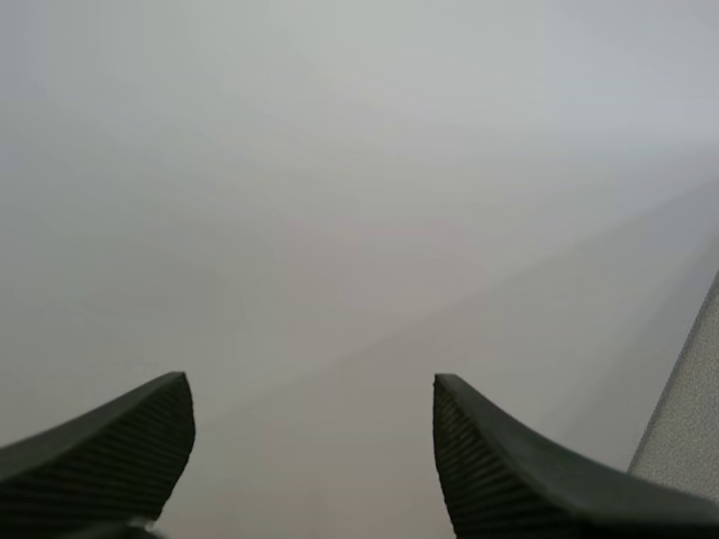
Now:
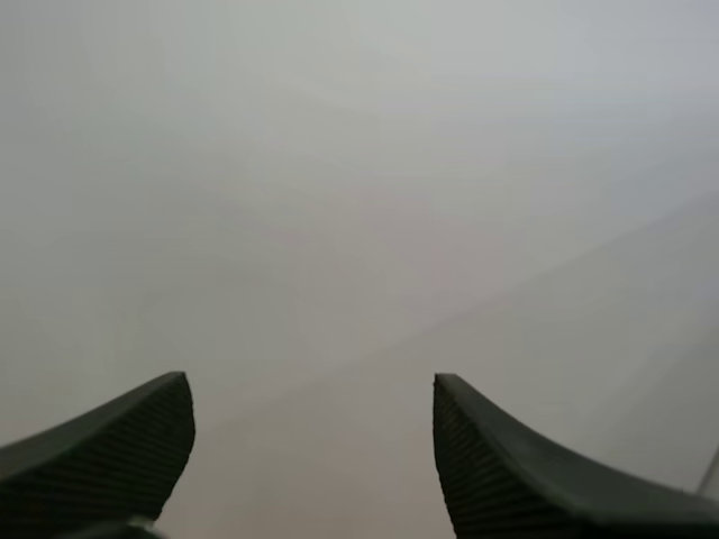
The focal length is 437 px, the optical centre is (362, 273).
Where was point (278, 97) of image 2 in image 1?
[218, 126]
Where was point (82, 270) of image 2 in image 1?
[3, 292]
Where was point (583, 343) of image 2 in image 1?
[508, 365]
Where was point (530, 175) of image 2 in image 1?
[458, 209]
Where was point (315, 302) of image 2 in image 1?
[252, 327]
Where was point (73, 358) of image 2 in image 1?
out of view
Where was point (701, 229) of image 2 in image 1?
[607, 262]
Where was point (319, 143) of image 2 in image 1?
[259, 172]
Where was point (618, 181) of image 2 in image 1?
[535, 217]
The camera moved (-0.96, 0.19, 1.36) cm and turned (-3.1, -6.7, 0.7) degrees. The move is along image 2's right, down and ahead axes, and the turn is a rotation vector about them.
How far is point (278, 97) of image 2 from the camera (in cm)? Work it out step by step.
Match in image 1: (218, 126)
Lens distortion: small
Corrected for the turn = (218, 126) rotated by (3.1, 6.7, -0.7) degrees = (269, 106)
Shift in x = 269 − 278 = -9 px, too small to triangulate
Depth by eye ≈ 32.6 cm
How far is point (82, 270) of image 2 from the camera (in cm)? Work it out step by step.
Match in image 1: (3, 292)
Lens distortion: small
Corrected for the turn = (3, 292) rotated by (3.1, 6.7, -0.7) degrees = (82, 271)
Shift in y = 271 − 270 = 1 px, too small to triangulate
Depth by eye ≈ 38.2 cm
